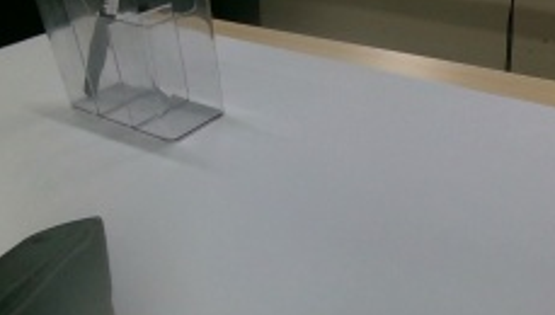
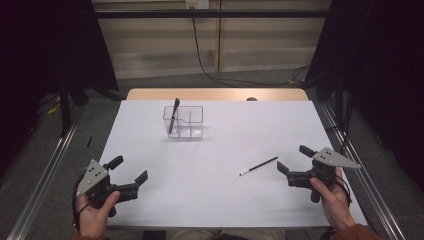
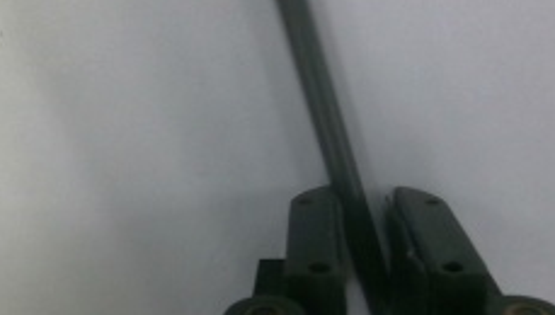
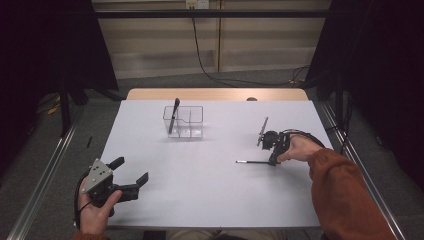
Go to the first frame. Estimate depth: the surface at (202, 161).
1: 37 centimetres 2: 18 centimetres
1
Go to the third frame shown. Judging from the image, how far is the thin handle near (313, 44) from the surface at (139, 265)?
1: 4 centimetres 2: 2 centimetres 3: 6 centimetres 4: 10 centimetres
3
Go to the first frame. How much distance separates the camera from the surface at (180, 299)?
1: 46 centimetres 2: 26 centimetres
2
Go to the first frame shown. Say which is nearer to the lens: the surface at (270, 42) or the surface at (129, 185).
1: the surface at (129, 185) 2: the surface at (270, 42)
1
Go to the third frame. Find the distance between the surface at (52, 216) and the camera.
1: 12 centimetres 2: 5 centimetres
1
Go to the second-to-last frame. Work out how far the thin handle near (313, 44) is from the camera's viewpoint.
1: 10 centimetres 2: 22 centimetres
1
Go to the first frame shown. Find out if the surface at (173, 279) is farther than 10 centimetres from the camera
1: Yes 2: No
1
